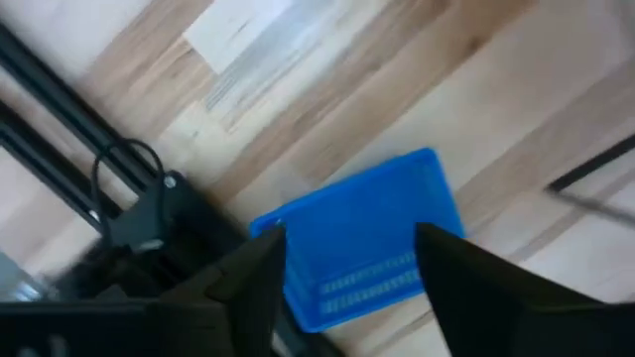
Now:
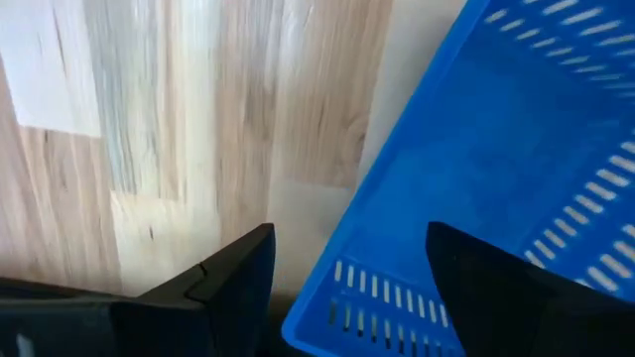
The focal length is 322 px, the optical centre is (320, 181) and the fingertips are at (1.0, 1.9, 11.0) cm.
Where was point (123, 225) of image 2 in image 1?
[184, 119]
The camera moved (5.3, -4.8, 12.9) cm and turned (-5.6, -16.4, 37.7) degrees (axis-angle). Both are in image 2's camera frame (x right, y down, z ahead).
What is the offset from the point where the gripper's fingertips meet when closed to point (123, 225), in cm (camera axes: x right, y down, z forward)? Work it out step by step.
Same point in image 1: (184, 119)
Lens distortion: small
With the camera's turn undone = (184, 119) rotated by (5.6, 16.4, -37.7) degrees = (259, 156)
Disparity in x = 259 - 123 = 136 px
Pixels from centre = 259 - 320 = -61 px
Depth = (focal length × move right - pixels from centre × move ahead) / disparity = (322 × 5.3 - (-61) × 12.9) / 136 = (1706.6 - (-786.9)) / 136 = 2493.5 / 136 = 18.3 cm
Right of the camera = (x - centre x) × depth / focal length = (123 - 320) × 18.3 / 322 = -11.2 cm
Down from the camera = (y - centre y) × depth / focal length = (225 - 181) × 18.3 / 322 = 2.5 cm
Offset = (right, down, depth) - fingertips = (-11.2, 2.5, 18.3) - (1.0, 1.9, 11.0) = (-12.2, 0.6, 7.3) cm
Between the fingers? no
